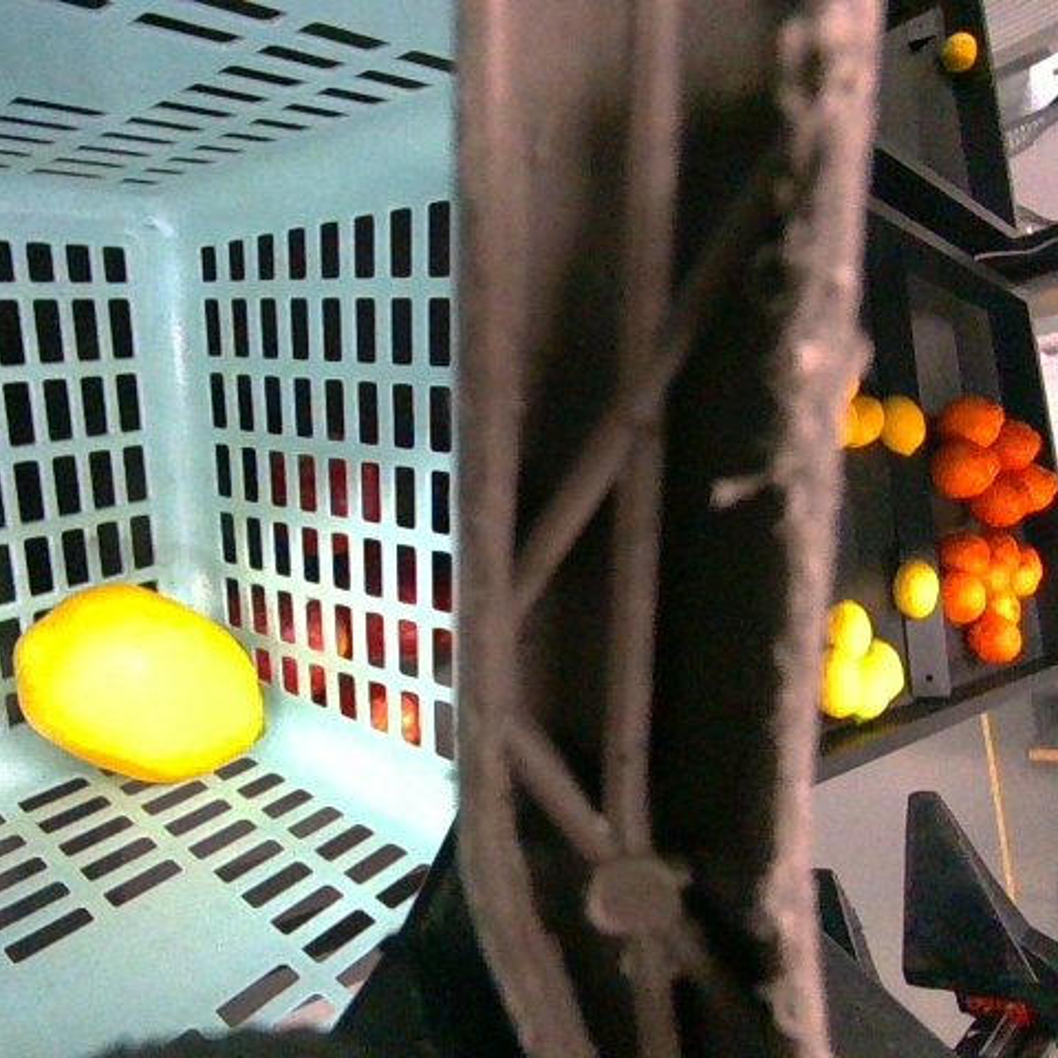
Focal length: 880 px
> How wide does the lemon measure?
[A] 39 millimetres [B] 60 millimetres [C] 26 millimetres
[B] 60 millimetres
> Guess the length of the lemon.
[A] 84 millimetres [B] 236 millimetres [C] 119 millimetres [D] 167 millimetres
[A] 84 millimetres
> Report the depth value at the lemon.
[A] 494 millimetres [B] 170 millimetres [C] 290 millimetres
[C] 290 millimetres
